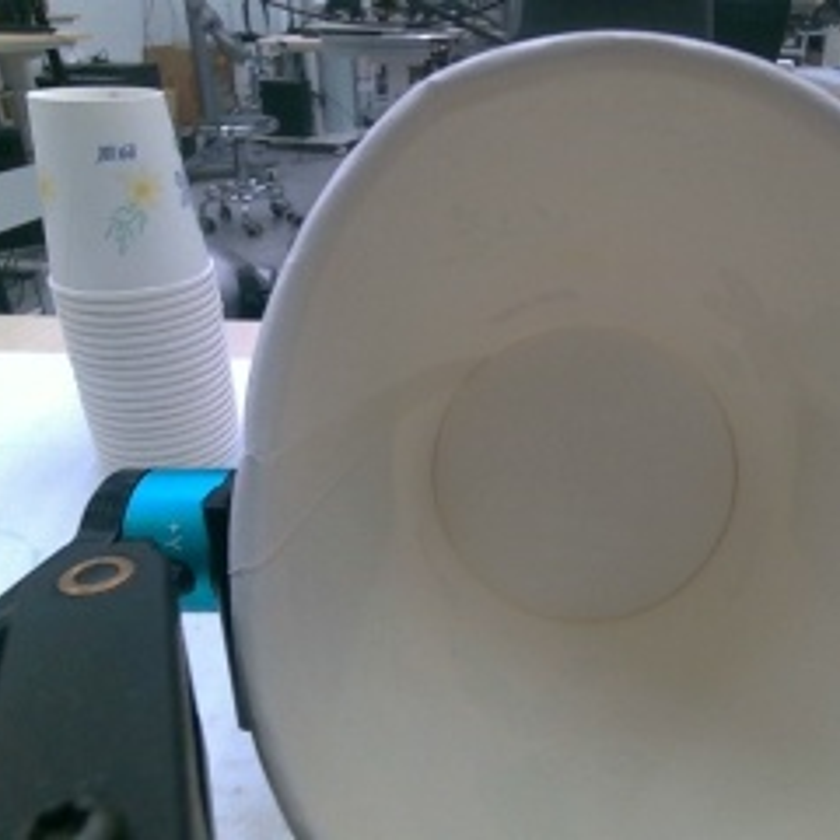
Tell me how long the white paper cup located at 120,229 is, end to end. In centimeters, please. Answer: Approx. 8.2 centimeters.
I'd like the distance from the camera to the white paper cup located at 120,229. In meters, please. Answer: Approx. 0.325 meters.
